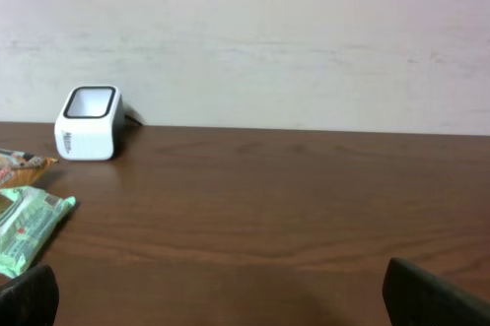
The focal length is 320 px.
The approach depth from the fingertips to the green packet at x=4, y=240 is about 17.4 cm.
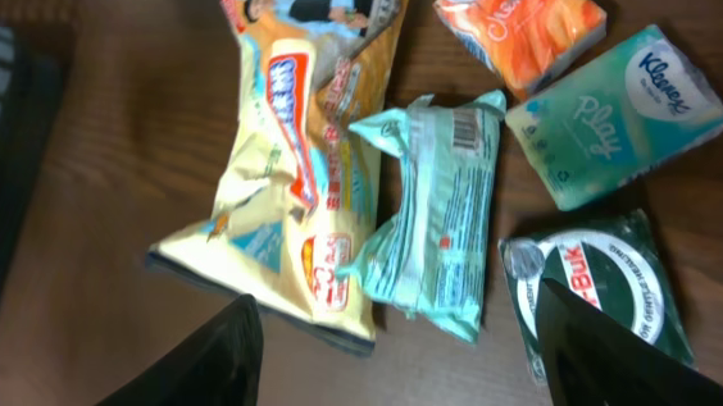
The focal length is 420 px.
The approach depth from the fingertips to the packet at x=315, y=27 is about 14.9 cm.
